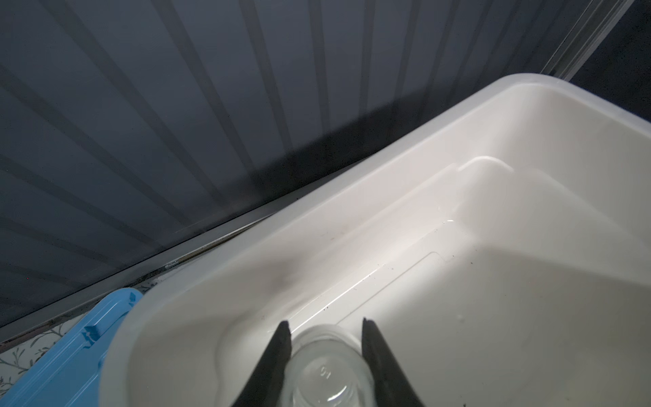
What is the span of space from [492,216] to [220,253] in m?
0.26

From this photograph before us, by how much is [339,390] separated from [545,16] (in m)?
0.52

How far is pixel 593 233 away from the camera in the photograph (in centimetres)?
16.6

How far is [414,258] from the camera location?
11.20 inches

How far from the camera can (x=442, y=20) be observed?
0.27 m

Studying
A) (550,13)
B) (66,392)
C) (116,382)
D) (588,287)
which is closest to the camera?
(116,382)

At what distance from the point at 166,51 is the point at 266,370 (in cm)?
22.0

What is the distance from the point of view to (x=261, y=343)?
0.22m

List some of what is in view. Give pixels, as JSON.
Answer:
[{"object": "small clear glass vessel", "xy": [327, 366]}]

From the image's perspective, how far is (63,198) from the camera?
0.23m

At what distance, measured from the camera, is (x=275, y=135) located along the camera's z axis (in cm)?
28.2

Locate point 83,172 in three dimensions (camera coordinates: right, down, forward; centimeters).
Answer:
(-23.0, -2.8, 21.6)

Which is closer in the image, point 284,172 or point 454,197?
point 454,197

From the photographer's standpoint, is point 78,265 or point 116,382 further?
point 78,265

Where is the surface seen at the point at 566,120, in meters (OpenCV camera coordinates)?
(0.160, -0.052, 0.152)

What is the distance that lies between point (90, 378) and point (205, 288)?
268mm

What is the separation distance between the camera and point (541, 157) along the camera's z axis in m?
0.17

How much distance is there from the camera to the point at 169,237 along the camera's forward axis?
331 millimetres
